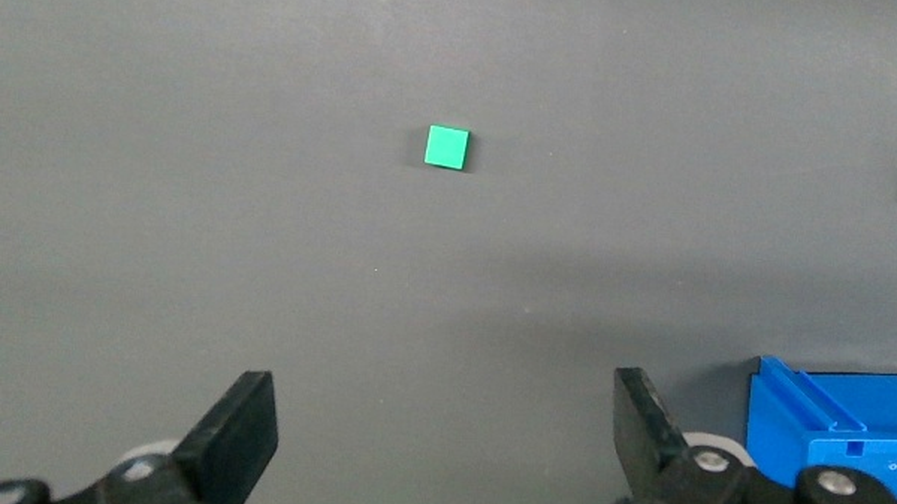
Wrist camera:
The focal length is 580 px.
The distance from the fingertips to the blue bin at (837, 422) is 44.1 centimeters.
The distance from the fingertips to the green cube is 39.7 centimeters.
